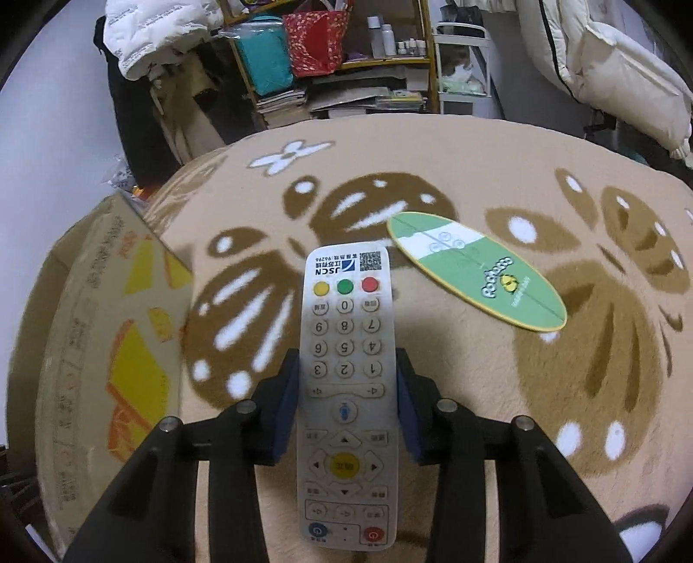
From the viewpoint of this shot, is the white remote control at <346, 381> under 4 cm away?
Nope
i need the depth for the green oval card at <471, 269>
I'd estimate 16 cm.
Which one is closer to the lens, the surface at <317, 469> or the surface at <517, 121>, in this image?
The surface at <317, 469> is the nearer one.
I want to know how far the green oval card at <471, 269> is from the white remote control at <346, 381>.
roughly 11 cm
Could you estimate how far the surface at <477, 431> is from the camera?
Somewhere near 6 cm.
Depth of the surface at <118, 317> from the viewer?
About 12 cm from the camera.
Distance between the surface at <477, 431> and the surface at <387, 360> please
approx 5 cm
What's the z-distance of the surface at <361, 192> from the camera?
Roughly 23 cm from the viewpoint.
